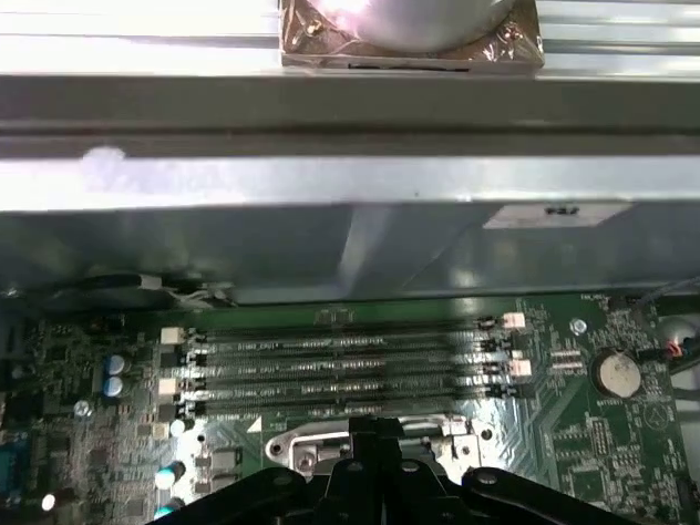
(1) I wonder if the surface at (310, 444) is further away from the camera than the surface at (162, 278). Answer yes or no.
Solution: yes
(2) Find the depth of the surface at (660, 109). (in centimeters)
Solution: About 6.6 centimetres from the camera.
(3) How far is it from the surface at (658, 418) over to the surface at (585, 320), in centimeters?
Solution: About 5.7 centimetres.
